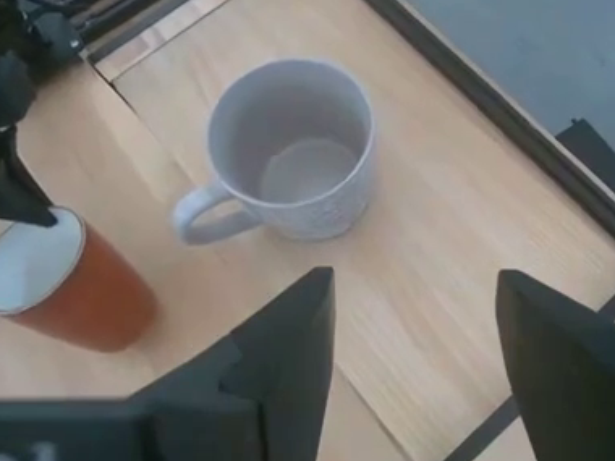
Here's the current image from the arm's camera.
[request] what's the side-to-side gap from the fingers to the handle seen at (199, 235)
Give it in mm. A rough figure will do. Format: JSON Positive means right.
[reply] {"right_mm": -116}
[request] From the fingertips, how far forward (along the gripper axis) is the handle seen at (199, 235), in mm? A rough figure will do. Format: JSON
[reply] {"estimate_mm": 197}
